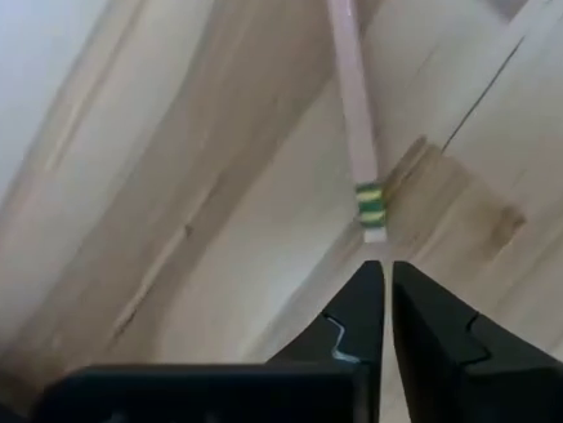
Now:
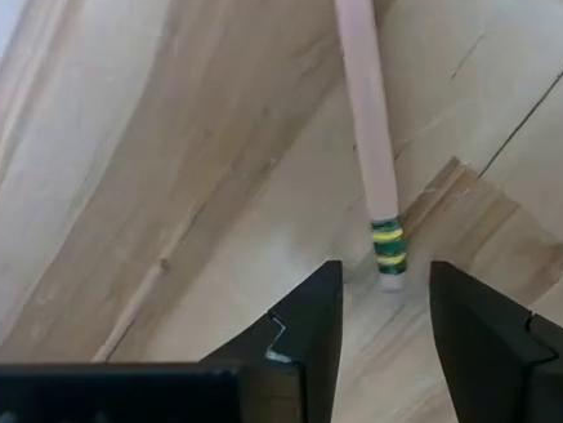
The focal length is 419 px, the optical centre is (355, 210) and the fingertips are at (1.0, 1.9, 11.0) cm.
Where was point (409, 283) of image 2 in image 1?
[388, 240]
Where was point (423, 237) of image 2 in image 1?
[399, 201]
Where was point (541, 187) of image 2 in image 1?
[491, 160]
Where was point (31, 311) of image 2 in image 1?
[71, 273]
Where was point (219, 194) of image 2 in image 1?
[237, 165]
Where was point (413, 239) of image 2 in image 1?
[391, 202]
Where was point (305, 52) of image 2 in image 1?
[309, 50]
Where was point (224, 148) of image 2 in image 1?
[241, 130]
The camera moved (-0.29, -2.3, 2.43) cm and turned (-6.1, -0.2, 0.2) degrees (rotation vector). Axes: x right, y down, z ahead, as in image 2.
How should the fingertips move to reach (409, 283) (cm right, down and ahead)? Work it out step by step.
Match in image 1: (388, 240)
Lens distortion: small
Without the rotation = (388, 240) rotated by (6.1, 0.2, -0.2) degrees = (389, 195)
Disparity in y = 195 - 283 = -88 px
Pixels from centre = 195 - 210 = -15 px
Depth = (focal length · move down - pixels from centre · move ahead) / disparity = (419 · (-2.3) - (-15) · 2.43) / (-88) = (-963.7 - (-36.45)) / (-88) = -927.25 / (-88) = 10.5 cm
Right of the camera = (x - centre x) · depth / focal length = (409 - 355) · 10.5 / 419 = 1.4 cm
Down from the camera = (y - centre y) · depth / focal length = (283 - 210) · 10.5 / 419 = 1.8 cm
Offset = (right, down, depth) - fingertips = (1.4, 1.8, 10.5) - (1.0, 1.9, 11.0) = (0.4, -0.1, -0.5) cm
Between the fingers? yes
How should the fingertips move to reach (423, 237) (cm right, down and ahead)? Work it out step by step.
Match in image 1: (399, 201)
Lens distortion: small
Without the rotation = (399, 201) rotated by (6.1, 0.2, -0.2) degrees = (401, 156)
Disparity in y = 156 - 237 = -81 px
Pixels from centre = 156 - 210 = -54 px
Depth = (focal length · move down - pixels from centre · move ahead) / disparity = (419 · (-2.3) - (-54) · 2.43) / (-81) = (-963.7 - (-131.22)) / (-81) = -832.48 / (-81) = 10.3 cm
Right of the camera = (x - centre x) · depth / focal length = (423 - 355) · 10.3 / 419 = 1.7 cm
Down from the camera = (y - centre y) · depth / focal length = (237 - 210) · 10.3 / 419 = 0.7 cm
Offset = (right, down, depth) - fingertips = (1.7, 0.7, 10.3) - (1.0, 1.9, 11.0) = (0.7, -1.2, -0.7) cm
Between the fingers? maybe
